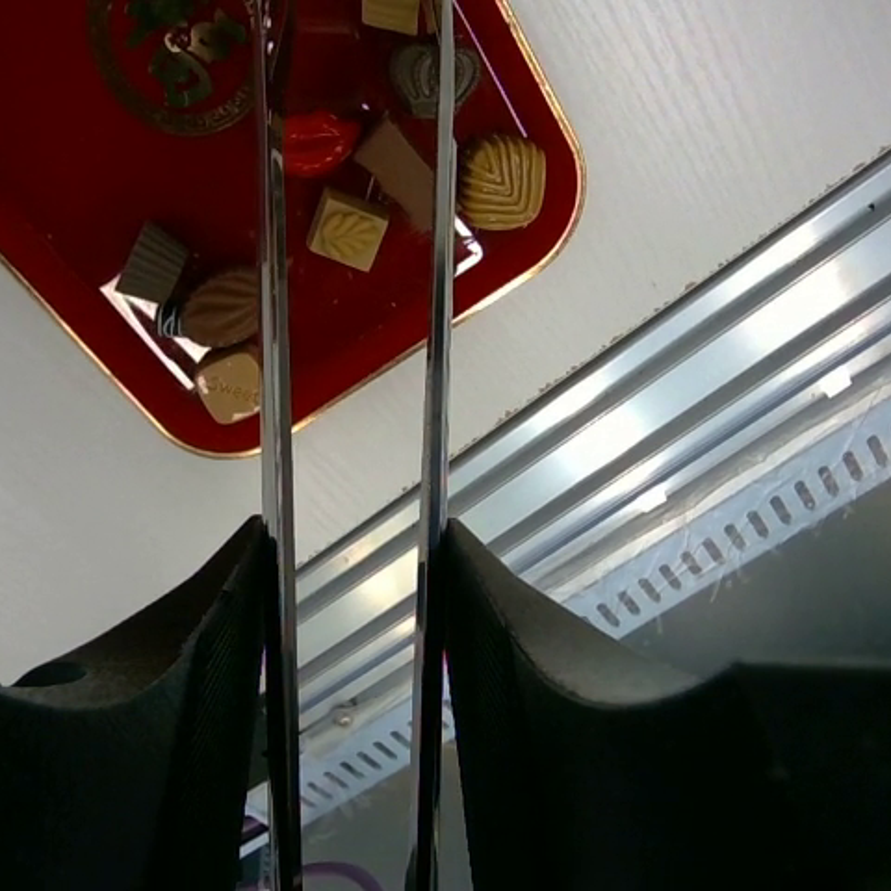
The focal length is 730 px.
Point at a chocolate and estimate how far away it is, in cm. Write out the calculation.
Position in the image: (387, 153)
Endpoints: (370, 136), (434, 208)
Apparent size = √((434 − 370)² + (208 − 136)²) = 96 px
Actual size ≈ 2.9 cm
Distance = focal length × actual size ÷ apparent size = 730 × 2.9 ÷ 96 = 22.1 cm
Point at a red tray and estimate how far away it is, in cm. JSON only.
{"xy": [19, 103], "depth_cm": 22.1}
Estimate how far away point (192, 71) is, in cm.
22.0
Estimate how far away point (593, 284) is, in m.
0.261
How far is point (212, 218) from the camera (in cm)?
24.0
